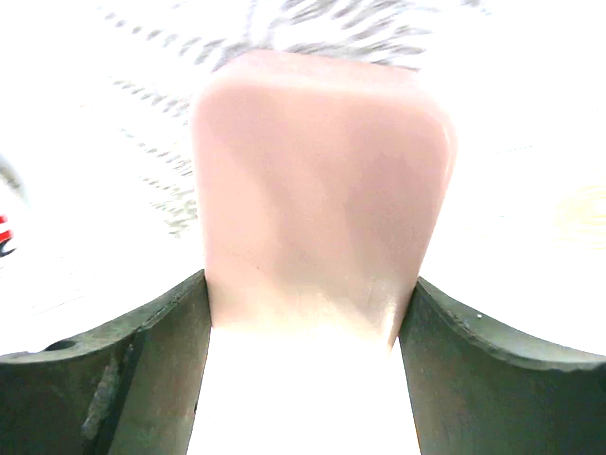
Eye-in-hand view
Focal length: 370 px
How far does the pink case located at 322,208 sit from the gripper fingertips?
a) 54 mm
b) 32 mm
a) 54 mm

